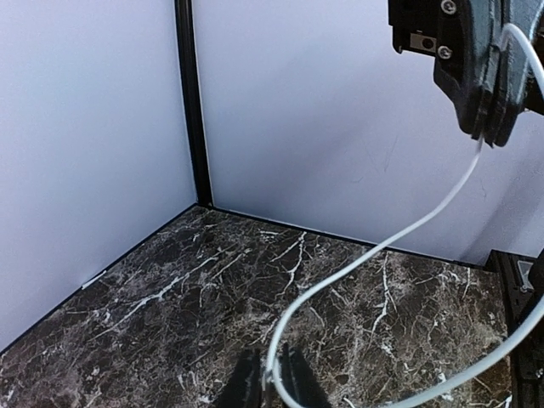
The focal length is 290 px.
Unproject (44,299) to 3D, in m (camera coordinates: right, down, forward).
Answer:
(-0.408, 0.174, 0.413)

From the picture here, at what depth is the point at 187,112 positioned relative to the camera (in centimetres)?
67.5

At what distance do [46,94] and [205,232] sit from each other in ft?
1.378

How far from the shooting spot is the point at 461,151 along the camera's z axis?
1.469ft

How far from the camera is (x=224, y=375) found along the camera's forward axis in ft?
1.063

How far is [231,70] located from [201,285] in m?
0.450

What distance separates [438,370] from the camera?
0.960ft

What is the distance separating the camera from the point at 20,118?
33.4cm

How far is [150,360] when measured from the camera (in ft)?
1.111

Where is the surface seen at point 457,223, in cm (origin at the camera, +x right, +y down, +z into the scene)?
(39.2, 3.8, 50.5)

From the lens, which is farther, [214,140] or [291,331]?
[214,140]

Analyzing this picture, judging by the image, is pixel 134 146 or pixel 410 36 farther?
pixel 134 146

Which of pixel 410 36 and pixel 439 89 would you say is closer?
pixel 410 36

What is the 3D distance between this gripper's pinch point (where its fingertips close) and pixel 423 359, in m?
0.338

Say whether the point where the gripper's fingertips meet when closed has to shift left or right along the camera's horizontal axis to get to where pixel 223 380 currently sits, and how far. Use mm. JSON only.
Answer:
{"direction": "left", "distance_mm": 54}

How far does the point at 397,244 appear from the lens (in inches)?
23.28

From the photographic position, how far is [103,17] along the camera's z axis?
1.346ft

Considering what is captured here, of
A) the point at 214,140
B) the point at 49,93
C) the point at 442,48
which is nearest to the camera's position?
the point at 442,48

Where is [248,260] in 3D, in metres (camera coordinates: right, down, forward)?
(-0.031, 0.101, 0.530)

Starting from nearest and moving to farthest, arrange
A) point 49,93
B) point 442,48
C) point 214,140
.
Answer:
point 442,48, point 49,93, point 214,140

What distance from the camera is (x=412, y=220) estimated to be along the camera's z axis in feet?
1.818

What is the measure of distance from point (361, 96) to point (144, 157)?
0.463 metres

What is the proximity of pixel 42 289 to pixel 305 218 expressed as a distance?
579 mm

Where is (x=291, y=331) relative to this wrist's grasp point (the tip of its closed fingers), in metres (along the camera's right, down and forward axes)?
(0.035, 0.123, 0.291)

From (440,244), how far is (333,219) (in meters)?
0.248

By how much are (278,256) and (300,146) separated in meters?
0.233

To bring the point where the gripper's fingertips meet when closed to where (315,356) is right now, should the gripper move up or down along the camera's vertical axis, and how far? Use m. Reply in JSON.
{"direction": "down", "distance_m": 0.143}
